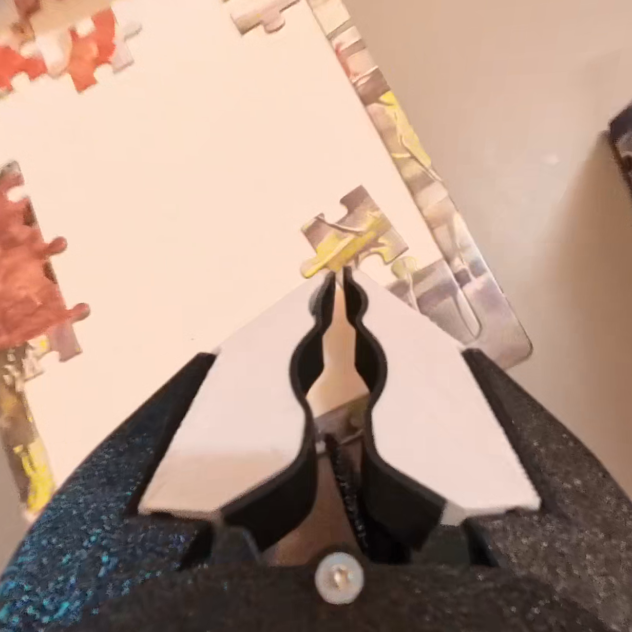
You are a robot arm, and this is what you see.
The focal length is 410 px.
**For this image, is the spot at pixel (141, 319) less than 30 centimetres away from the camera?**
yes

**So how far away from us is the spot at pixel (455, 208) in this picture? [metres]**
approximately 0.162 metres

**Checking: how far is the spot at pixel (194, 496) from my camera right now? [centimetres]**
approximately 6.7 centimetres

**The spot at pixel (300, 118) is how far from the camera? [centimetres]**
approximately 18.1 centimetres

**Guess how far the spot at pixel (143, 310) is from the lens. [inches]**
approximately 7.3 inches

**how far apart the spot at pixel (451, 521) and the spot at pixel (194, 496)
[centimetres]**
approximately 4.0 centimetres

